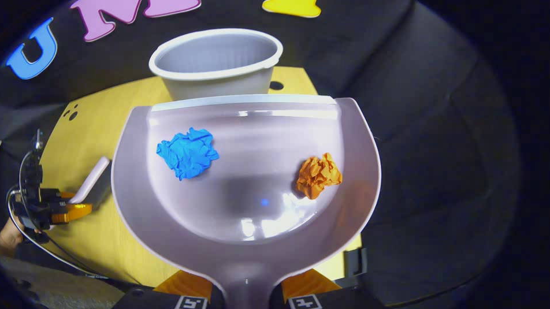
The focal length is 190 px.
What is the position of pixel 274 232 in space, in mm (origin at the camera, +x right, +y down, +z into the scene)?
(1, 70, 135)

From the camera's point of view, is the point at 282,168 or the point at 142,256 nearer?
the point at 282,168

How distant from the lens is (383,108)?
0.504 meters

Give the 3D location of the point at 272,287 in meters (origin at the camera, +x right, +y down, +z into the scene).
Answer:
(0.002, 0.083, 0.077)

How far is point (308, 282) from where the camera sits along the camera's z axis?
8.0 cm

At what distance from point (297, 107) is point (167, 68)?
29.0 cm

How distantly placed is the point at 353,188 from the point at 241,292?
0.118 metres

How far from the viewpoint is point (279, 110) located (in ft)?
0.528

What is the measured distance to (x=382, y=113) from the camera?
0.511 metres

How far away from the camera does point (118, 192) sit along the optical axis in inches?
3.69

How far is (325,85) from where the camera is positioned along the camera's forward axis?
2.211 ft

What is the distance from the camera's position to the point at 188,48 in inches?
11.61

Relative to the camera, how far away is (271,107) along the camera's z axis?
0.159m

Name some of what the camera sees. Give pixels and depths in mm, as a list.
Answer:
- crumpled orange paper ball (318, 175): 145 mm
- lilac dustpan (244, 212): 137 mm
- white ribbed garbage bin (215, 62): 369 mm
- crumpled blue paper ball (188, 152): 141 mm

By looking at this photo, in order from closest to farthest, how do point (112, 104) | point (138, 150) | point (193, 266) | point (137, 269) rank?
1. point (193, 266)
2. point (138, 150)
3. point (137, 269)
4. point (112, 104)

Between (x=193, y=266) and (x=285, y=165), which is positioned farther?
(x=285, y=165)

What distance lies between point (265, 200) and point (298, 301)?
9.4cm

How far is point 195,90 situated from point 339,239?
0.763 ft
